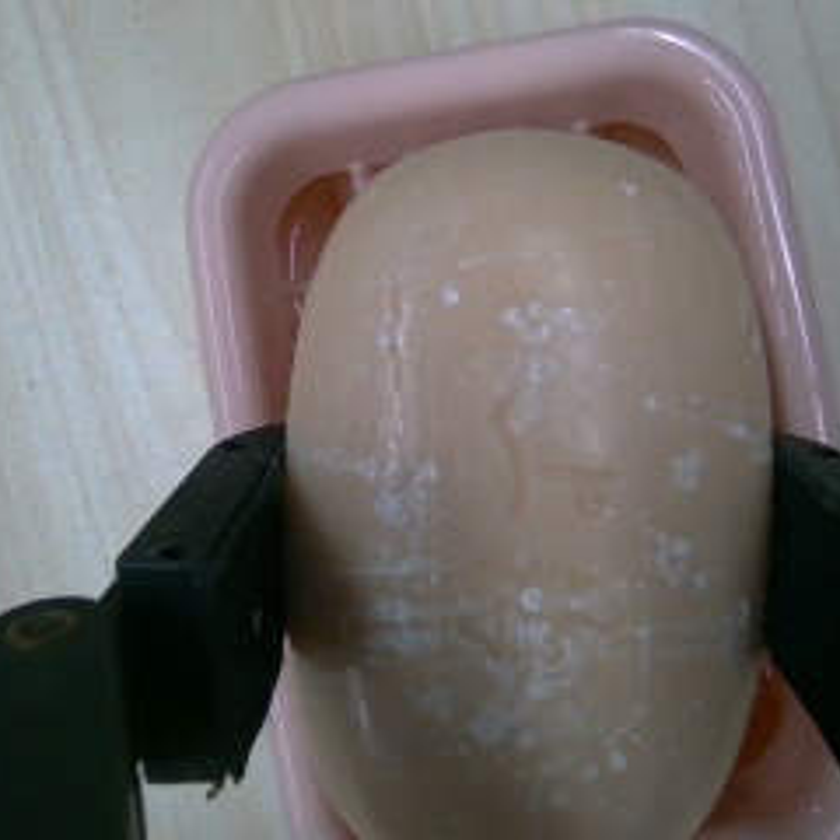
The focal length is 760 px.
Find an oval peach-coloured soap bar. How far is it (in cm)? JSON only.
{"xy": [530, 502], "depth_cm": 7.0}
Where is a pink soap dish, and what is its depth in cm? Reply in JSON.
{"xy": [638, 82], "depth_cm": 10.7}
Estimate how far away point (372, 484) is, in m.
0.074
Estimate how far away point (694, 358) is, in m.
0.075
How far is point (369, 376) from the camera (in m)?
0.075
